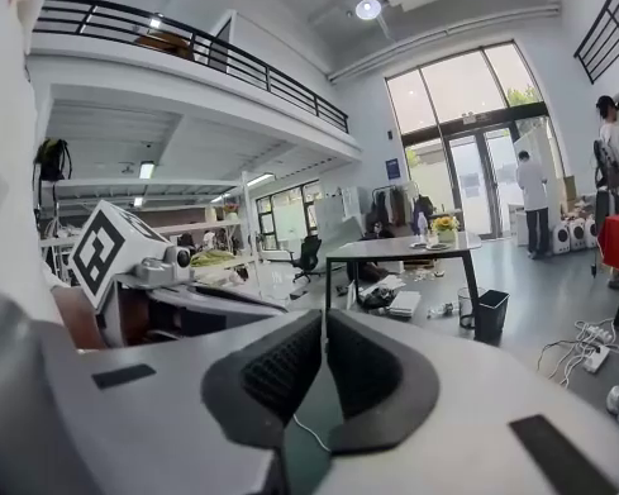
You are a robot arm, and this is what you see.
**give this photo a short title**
gripper's view of a busy workshop

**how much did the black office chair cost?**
can't tell, nothing in the photo shows what the chair cost.

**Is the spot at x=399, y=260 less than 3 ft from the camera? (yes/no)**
no

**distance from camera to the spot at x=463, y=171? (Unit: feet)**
Depth: 10.6 ft.

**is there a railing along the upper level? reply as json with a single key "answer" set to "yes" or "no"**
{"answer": "yes"}

